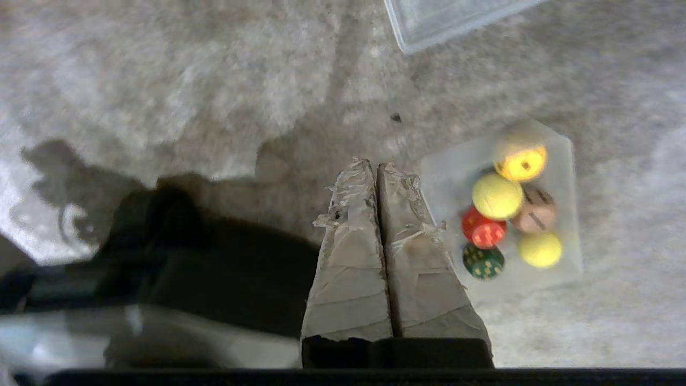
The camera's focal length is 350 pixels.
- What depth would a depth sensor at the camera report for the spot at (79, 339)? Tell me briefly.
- 341 mm from the camera.
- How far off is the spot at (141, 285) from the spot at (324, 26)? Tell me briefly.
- Straight line: 342 mm.
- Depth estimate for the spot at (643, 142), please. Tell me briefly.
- I'd estimate 469 mm.
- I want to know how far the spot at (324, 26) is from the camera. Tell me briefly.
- Estimated at 403 mm.
